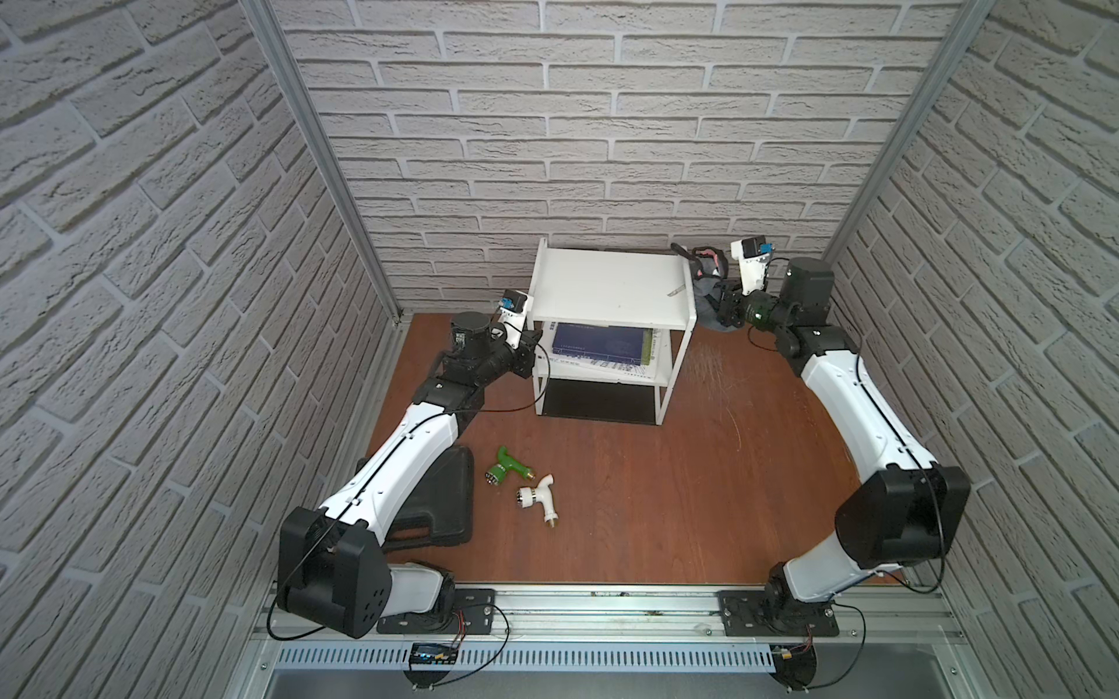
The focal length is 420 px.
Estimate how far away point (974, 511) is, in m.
0.71
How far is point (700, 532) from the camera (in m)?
0.85
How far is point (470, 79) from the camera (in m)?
0.80
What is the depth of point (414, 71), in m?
0.79
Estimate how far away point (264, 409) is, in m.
0.74
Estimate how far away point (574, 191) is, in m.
0.98
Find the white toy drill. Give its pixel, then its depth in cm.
(527, 497), 85.9 cm
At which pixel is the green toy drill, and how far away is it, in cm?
(506, 462), 92.3 cm
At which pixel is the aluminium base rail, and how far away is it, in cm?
(586, 617), 76.1 cm
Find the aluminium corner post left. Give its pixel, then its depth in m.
(259, 13), 0.699 m
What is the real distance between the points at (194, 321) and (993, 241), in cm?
122.1
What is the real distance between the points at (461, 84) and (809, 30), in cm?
63.3
